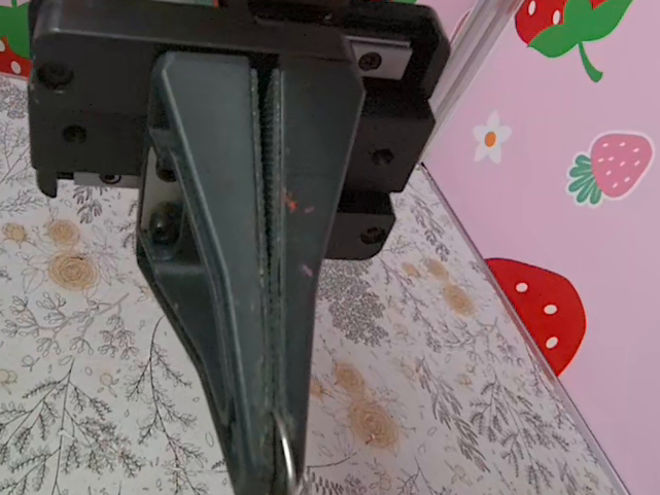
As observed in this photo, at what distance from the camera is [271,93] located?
148 mm

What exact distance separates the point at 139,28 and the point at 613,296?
67.8 cm

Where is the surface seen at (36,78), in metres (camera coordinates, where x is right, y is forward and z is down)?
(-0.065, 0.143, -0.035)

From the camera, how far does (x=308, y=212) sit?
0.458ft

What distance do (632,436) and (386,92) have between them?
2.028 ft

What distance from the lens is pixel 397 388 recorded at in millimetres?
622

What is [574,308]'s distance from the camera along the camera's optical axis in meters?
0.771

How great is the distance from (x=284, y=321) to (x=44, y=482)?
1.149ft

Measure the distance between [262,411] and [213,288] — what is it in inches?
0.92

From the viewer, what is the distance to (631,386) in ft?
2.330

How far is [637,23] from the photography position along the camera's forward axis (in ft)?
2.403

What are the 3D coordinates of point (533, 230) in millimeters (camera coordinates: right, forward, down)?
(226, 823, -24)

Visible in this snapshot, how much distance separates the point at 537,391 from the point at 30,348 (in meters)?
0.477

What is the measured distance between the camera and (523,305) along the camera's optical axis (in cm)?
82.5

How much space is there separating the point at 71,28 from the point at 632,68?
710mm

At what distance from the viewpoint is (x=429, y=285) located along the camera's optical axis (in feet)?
2.481

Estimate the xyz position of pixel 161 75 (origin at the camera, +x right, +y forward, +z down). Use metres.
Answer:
(-0.036, 0.141, -0.034)

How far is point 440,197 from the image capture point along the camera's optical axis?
909 millimetres
